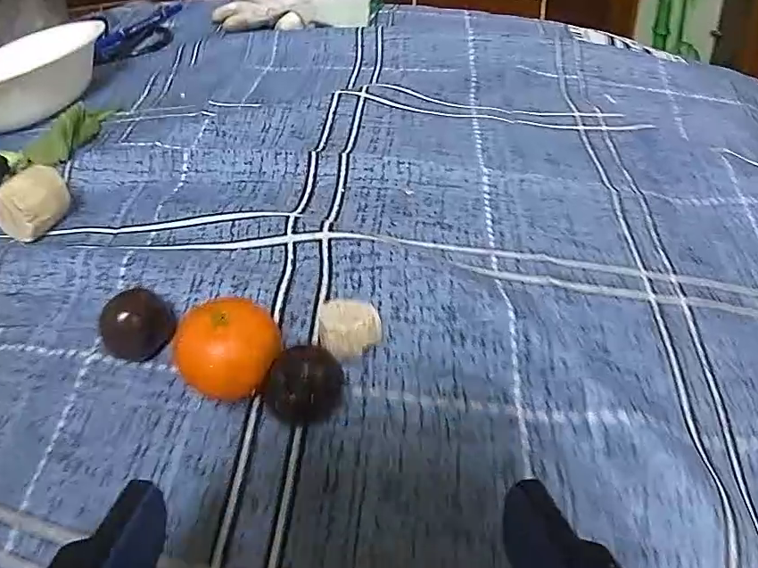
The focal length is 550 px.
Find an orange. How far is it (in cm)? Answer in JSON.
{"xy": [226, 341], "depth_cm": 16.9}
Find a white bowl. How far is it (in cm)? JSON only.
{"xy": [13, 86], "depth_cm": 31.5}
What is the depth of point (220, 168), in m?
0.277
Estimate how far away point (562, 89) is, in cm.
33.3
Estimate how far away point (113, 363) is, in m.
0.195
